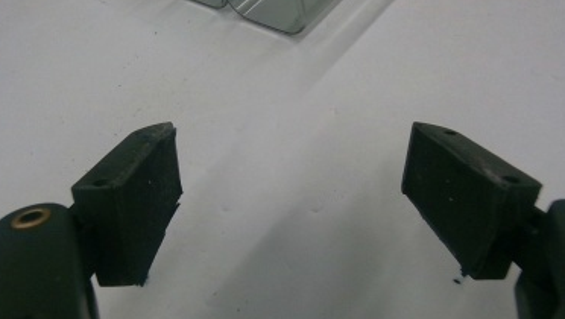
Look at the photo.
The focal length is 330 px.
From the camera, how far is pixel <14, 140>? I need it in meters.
Its depth is about 0.184 meters.

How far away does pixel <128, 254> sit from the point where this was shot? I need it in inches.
It's 2.9 inches away.

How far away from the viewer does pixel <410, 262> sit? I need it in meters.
Close to 0.109 meters.

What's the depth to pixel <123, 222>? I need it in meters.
The depth is 0.073 meters.

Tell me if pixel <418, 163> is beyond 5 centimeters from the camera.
yes

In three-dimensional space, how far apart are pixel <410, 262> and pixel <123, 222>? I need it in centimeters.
Somewhere around 8.8 centimeters.

